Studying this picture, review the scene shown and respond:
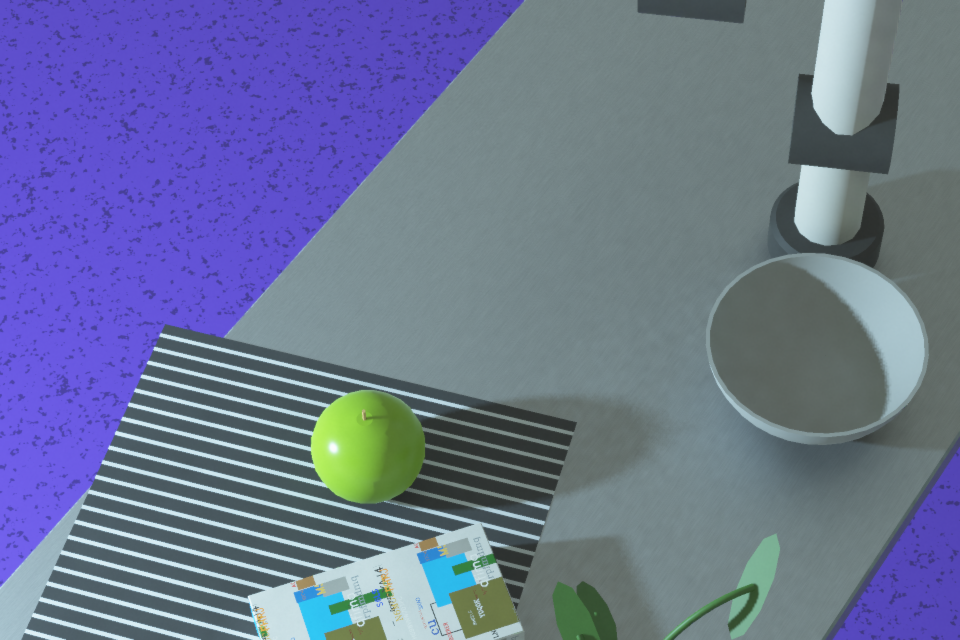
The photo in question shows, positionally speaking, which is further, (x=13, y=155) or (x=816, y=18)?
(x=13, y=155)

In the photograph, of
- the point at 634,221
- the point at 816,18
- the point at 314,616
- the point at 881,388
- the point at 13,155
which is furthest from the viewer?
the point at 13,155

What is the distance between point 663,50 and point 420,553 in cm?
52.1

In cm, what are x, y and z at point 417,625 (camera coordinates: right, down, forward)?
(-4.2, 20.5, 152.0)

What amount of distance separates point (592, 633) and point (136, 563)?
49.4 cm

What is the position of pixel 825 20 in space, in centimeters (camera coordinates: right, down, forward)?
(23.0, -19.9, 150.9)

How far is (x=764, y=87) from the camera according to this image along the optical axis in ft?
5.993

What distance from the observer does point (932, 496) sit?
247.9 cm

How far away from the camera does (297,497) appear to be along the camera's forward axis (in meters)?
1.622

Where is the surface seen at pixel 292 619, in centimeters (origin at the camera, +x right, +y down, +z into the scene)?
(-12.6, 20.2, 152.5)

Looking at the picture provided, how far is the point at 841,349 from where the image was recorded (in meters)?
1.676

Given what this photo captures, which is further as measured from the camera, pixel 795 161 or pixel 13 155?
pixel 13 155

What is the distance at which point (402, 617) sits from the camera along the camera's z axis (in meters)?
1.524

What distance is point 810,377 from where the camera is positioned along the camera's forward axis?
1664 mm

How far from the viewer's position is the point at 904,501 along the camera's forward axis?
5.273ft

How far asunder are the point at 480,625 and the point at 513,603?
56 millimetres

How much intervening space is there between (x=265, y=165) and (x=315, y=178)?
0.066m

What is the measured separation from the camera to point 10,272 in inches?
105.77

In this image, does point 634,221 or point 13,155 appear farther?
point 13,155

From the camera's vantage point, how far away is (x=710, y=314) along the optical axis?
64.40 inches

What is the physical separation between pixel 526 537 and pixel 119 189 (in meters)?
1.285

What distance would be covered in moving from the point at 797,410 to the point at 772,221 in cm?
15.4

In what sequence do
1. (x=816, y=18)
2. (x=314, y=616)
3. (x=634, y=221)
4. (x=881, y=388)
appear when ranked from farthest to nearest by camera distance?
(x=816, y=18) → (x=634, y=221) → (x=881, y=388) → (x=314, y=616)
